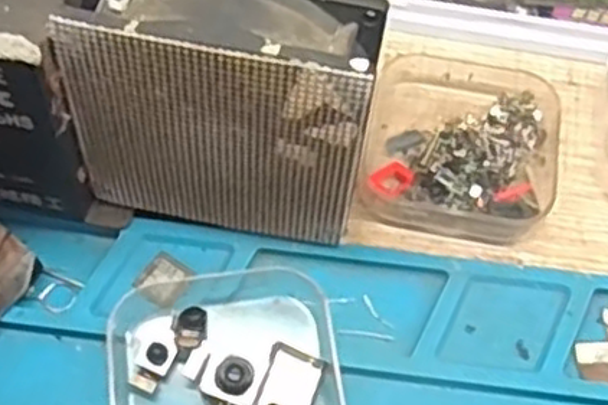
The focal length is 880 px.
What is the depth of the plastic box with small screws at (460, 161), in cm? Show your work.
Edge pixels: (363, 152), (559, 152)
True size ≈ 6.6 cm
Size in pixels = 559 - 363 = 196 px
Depth = focal length * true size / size in pixels = 880 * 6.6 / 196 = 29.6 cm
